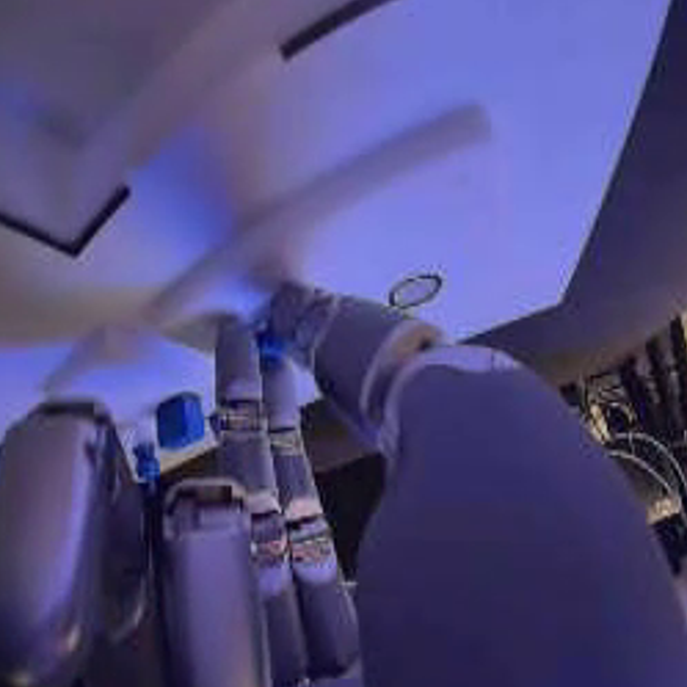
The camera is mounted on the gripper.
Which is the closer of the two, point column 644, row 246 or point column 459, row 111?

Point column 459, row 111

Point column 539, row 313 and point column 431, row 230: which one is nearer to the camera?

Point column 431, row 230

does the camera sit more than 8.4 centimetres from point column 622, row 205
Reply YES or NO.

YES

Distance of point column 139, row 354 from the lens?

13.3 centimetres

